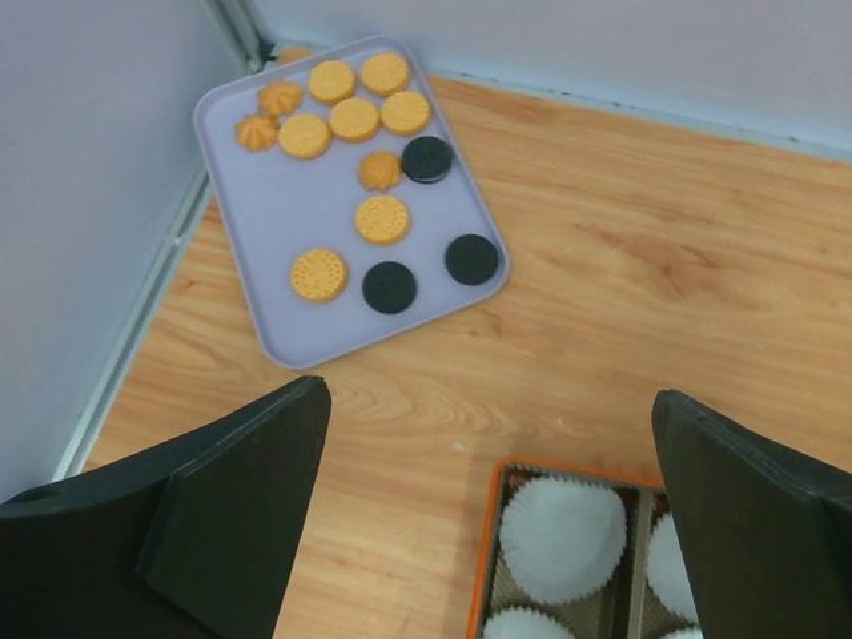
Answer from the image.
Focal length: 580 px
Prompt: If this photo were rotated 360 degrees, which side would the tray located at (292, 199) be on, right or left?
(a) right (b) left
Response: b

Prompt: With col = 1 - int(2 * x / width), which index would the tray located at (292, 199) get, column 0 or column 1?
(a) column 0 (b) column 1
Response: b

